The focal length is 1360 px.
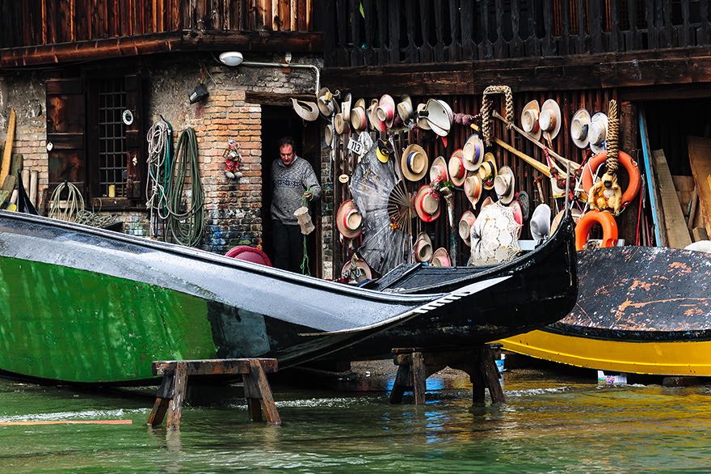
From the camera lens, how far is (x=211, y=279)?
10.2m

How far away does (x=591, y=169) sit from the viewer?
47.1 feet

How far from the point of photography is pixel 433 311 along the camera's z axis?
9.97 metres

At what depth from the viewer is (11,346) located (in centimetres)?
1143

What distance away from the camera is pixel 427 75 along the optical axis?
53.3 feet

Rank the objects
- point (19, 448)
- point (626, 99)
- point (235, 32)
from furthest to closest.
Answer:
1. point (235, 32)
2. point (626, 99)
3. point (19, 448)

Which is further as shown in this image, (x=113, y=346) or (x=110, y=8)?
(x=110, y=8)

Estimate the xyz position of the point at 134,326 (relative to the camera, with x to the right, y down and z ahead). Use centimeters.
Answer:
(-170, 69, 1045)

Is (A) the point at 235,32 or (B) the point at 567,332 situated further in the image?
(A) the point at 235,32

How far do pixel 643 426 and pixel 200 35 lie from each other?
9.70m

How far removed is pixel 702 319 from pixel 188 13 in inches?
334

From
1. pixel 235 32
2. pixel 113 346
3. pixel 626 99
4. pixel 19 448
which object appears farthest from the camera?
pixel 235 32

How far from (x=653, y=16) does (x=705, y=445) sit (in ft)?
23.2

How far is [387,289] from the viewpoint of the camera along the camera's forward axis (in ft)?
38.1

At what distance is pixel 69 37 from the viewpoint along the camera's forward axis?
18766 mm

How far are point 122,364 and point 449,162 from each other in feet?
21.0

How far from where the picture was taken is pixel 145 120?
1812 centimetres

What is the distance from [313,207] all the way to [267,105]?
1.50 meters

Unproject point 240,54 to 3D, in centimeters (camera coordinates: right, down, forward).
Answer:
(-146, -231, 1716)

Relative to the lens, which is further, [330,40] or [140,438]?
[330,40]

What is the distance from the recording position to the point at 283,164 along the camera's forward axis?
1789cm

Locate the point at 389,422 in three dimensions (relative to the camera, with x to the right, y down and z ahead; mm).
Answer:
(235, 1299, 9492)

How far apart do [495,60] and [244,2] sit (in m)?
3.72
